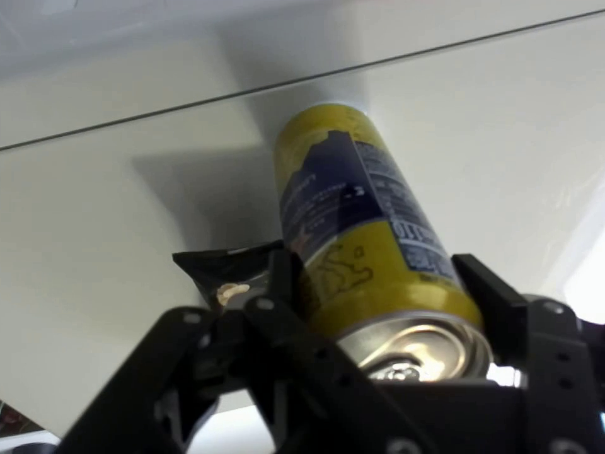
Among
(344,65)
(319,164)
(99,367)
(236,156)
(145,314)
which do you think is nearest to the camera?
(319,164)

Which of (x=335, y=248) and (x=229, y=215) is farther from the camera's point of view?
(x=229, y=215)

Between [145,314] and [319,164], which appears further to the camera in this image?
[145,314]

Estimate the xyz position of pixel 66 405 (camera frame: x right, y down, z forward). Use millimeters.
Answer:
(-220, 166, 422)

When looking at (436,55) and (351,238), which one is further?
(436,55)

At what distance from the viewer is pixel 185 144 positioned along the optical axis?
239 millimetres

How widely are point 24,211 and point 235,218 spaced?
11.7 cm

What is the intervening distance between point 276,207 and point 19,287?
0.573ft

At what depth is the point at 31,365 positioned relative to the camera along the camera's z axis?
1.191 feet

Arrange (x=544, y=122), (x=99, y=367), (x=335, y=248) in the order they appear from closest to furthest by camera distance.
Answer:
(x=335, y=248) → (x=544, y=122) → (x=99, y=367)

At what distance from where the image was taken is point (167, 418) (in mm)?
88

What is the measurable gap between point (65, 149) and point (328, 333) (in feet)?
0.57

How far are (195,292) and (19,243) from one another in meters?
0.12

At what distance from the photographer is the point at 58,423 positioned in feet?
1.46

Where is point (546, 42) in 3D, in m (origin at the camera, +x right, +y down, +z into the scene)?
(0.123, -0.094, 0.239)

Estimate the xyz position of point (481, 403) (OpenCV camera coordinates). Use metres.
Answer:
(0.035, 0.035, 0.091)

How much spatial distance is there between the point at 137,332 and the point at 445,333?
28.6cm

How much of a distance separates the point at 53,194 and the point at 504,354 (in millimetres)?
229

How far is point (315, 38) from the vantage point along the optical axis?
21.3 centimetres

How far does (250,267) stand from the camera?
0.829 feet

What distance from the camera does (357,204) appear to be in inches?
6.32

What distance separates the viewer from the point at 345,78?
0.23m

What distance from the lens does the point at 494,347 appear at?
0.447 feet
